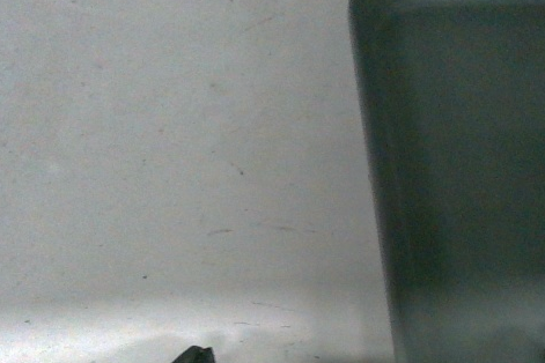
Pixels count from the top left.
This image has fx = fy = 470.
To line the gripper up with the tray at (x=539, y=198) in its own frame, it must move 18 mm up.
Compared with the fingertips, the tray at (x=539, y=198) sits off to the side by 47 mm right.
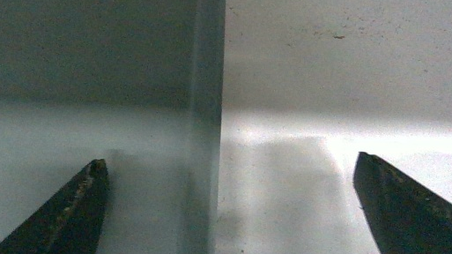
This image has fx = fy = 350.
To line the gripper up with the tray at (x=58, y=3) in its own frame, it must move 30 mm up.
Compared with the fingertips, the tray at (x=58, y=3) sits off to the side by 64 mm left.
